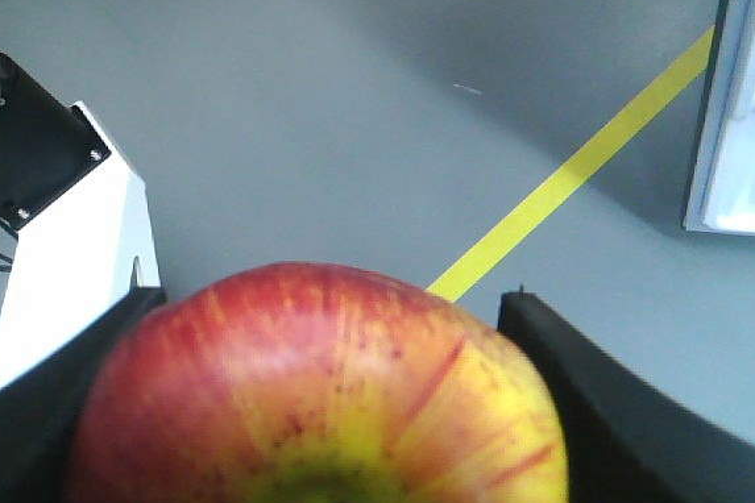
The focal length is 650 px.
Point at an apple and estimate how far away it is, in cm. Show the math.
Pixel: (323, 394)
Edges: (92, 387), (546, 387)
Size in pixels = 546 - 92 = 454 px
Real size ~ 6.3 cm
Distance = focal length * real size / size in pixels = 650 * 6.3 / 454 = 9.0 cm
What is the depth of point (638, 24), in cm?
137.6
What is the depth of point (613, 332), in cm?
104.4
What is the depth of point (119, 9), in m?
2.039
